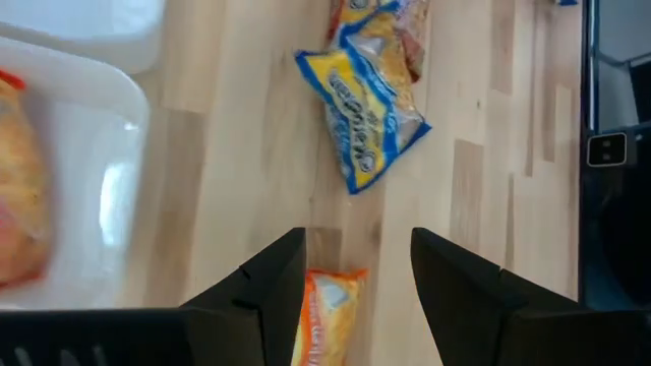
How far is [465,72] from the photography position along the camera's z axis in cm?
39.2

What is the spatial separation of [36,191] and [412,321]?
0.326 metres

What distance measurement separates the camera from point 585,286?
43.8 cm

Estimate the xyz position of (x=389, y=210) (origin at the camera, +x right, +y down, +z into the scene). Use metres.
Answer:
(0.061, 0.025, 0.335)

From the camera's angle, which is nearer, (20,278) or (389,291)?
(20,278)

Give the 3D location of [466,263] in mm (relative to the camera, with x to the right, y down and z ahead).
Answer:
(32, 18, 77)

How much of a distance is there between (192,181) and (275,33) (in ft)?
0.513

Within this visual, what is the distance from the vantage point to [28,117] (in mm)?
229

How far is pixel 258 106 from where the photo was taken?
29.4 centimetres

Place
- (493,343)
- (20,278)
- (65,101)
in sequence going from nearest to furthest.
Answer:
1. (493,343)
2. (20,278)
3. (65,101)

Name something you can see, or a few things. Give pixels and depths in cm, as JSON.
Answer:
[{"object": "orange packet", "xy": [331, 315], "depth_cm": 26.6}]

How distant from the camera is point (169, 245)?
258mm

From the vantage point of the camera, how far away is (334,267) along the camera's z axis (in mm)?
308

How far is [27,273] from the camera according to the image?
0.207 m

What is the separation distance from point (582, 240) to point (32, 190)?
23.09 inches

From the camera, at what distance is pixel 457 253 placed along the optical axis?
0.277ft

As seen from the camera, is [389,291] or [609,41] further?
[609,41]

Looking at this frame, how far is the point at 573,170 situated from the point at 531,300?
1.628 feet
